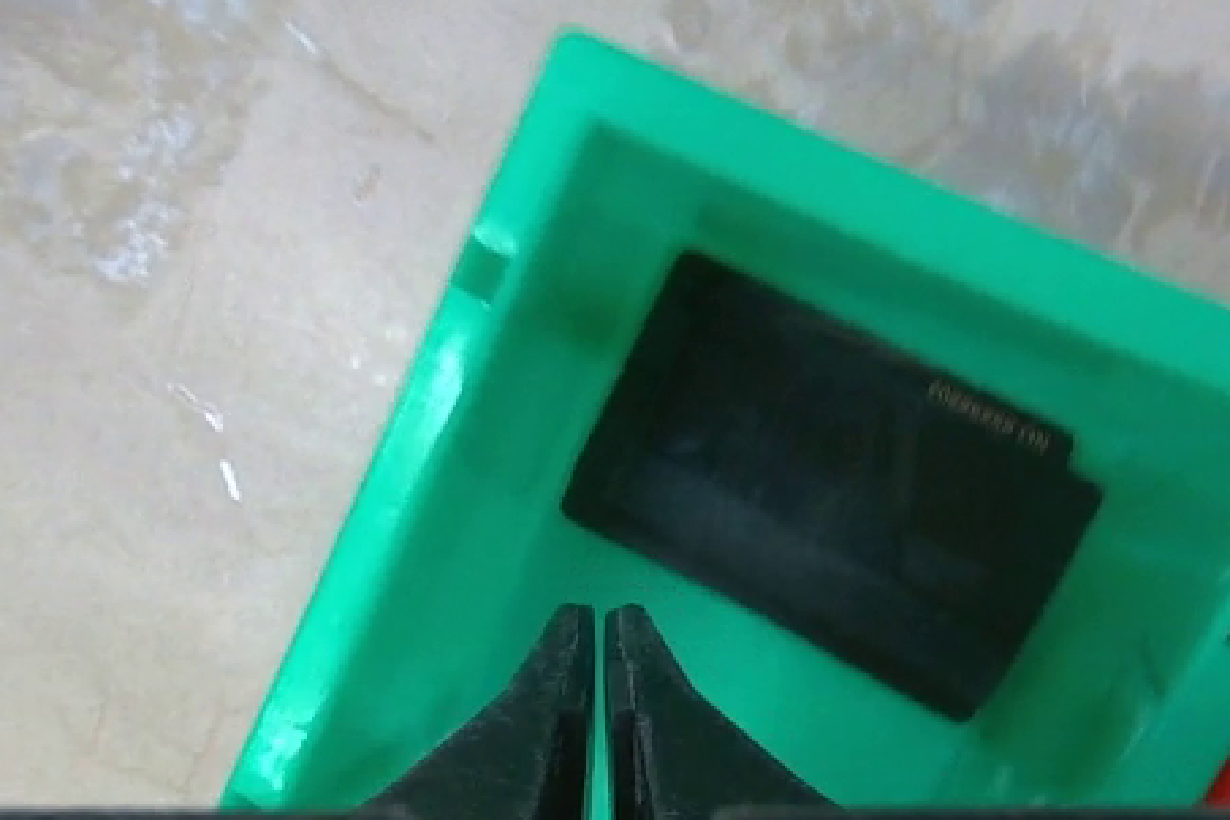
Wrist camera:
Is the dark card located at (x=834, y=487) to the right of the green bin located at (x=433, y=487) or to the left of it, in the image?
Right
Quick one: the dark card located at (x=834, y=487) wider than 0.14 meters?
No
